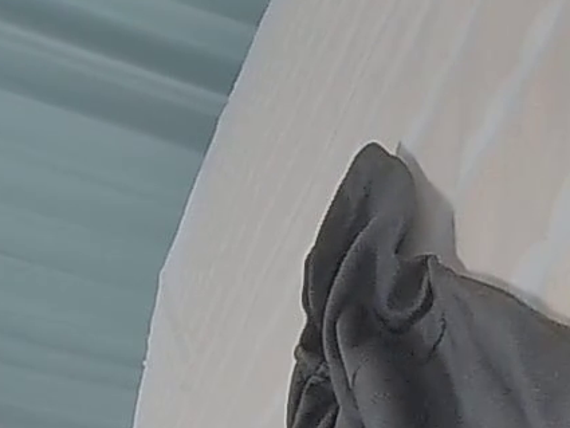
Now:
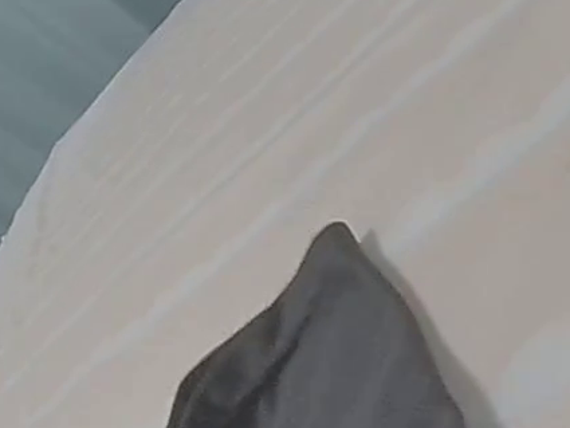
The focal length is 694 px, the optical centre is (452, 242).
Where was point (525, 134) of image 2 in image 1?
[444, 66]
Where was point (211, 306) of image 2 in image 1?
hidden
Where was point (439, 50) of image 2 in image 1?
[398, 49]
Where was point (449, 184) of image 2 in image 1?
[418, 110]
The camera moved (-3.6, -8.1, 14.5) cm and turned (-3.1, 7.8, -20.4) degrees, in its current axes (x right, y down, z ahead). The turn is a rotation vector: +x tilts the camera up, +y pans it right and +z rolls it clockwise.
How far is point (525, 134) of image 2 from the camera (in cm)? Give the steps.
Match in image 1: (444, 66)
Lens distortion: small
Corrected for the turn = (444, 66) rotated by (3.1, -7.8, 20.4) degrees = (420, 17)
Shift in y = 17 - 134 = -117 px
Pixels from centre = 17 - 242 = -225 px
Depth = (focal length * move down - pixels from centre * move ahead) / shift = (694 * (-8.1) - (-225) * 14.5) / (-117) = (-5621.4 - (-3262.5)) / (-117) = -2358.9 / (-117) = 20.2 cm
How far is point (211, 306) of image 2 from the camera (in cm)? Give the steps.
Match in image 1: hidden, so can't triangulate
Depth ~ 28.3 cm
